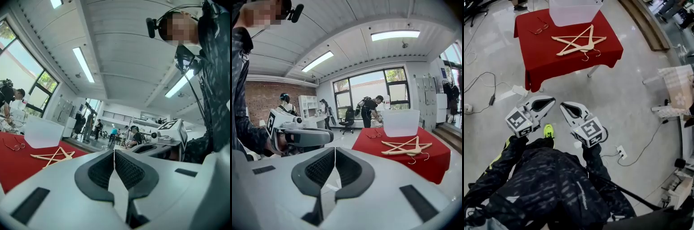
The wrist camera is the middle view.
How far back from the lens is pixel x=330, y=100? Round it. Spell it out.
Answer: twelve feet
Looking at this photo, is pixel x=345, y=101 farther from the camera than pixel x=336, y=135? Return a boolean.
Answer: true
Distance of pixel x=273, y=104 from the lens? Round it. Spell it out.
Answer: six feet
how far away is pixel x=273, y=104 from pixel x=336, y=135
Round it. Spell it out.
Answer: ten feet
